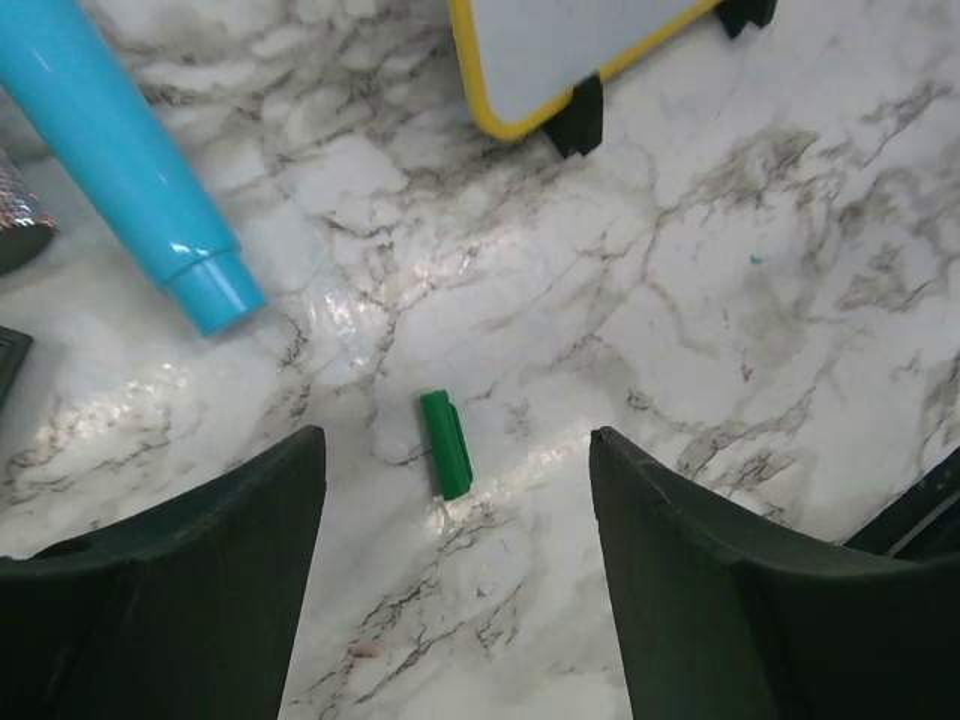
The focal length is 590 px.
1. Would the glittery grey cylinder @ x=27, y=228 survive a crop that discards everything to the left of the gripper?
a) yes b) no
b)
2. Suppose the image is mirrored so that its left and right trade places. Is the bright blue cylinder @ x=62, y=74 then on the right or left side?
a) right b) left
a)
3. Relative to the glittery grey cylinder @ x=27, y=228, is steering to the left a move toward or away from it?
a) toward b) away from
a)
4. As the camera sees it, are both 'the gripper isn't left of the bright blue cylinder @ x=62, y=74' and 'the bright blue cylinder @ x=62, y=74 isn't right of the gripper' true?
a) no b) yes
b)
